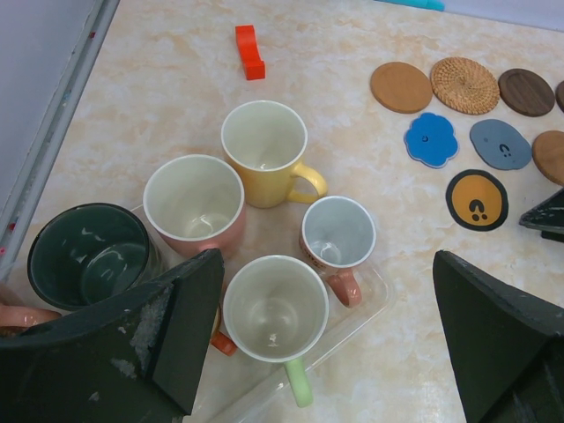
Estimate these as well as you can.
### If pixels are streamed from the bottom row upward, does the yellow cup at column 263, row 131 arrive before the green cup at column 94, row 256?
no

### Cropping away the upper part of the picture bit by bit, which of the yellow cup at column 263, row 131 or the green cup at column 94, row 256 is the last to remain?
the green cup

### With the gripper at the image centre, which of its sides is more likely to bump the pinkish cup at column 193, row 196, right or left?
left

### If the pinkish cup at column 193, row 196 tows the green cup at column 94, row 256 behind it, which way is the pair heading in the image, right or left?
right

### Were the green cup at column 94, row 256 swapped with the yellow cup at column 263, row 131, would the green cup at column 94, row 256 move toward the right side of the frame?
yes

